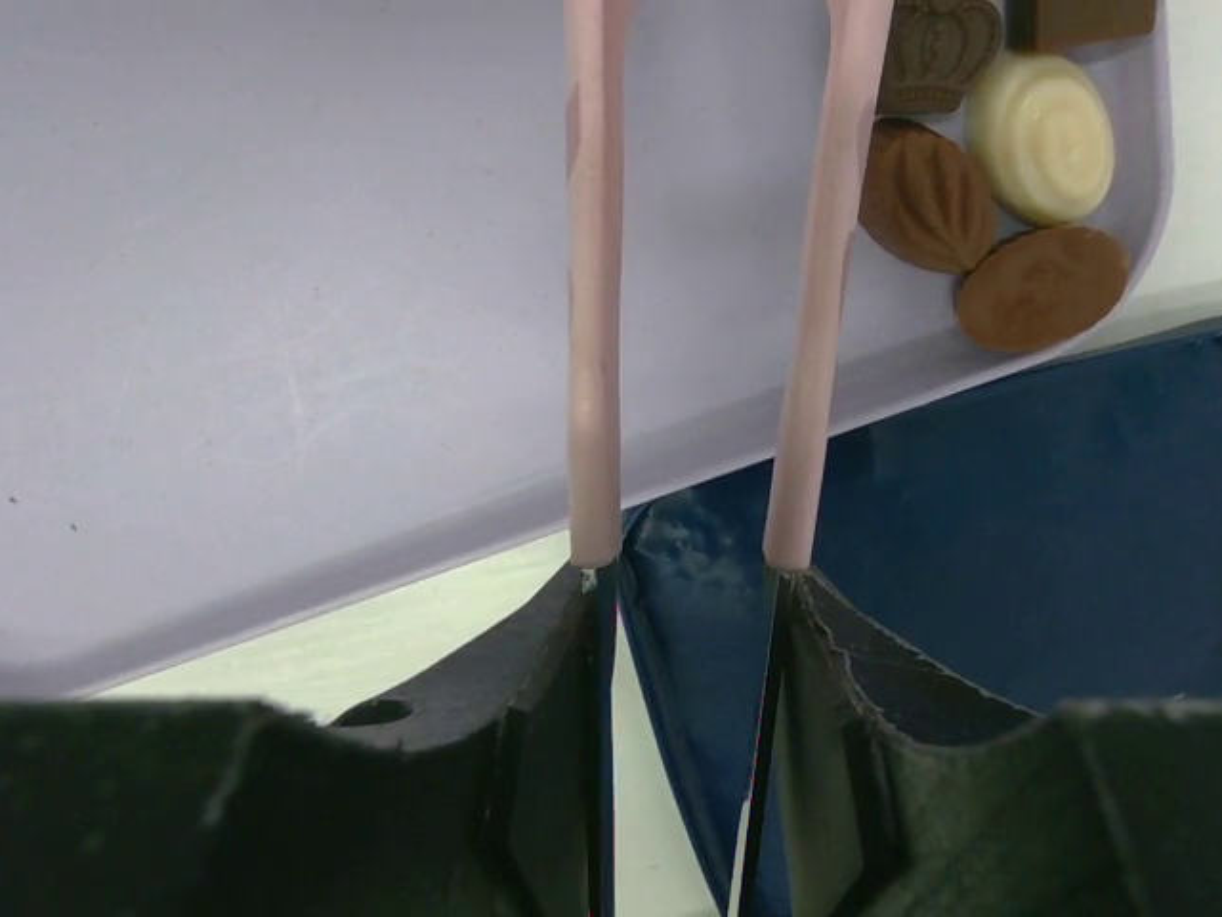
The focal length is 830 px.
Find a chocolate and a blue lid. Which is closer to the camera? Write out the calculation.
Chocolate: pixel (1047, 285), depth ~ 17.3 cm
Blue lid: pixel (1074, 514), depth ~ 21.8 cm
Comparison: 17.3 < 21.8
Closer: chocolate
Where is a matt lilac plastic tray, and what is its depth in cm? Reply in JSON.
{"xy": [231, 191], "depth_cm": 15.9}
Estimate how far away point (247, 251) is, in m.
0.16
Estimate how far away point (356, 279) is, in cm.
16.9
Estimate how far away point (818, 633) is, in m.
0.10
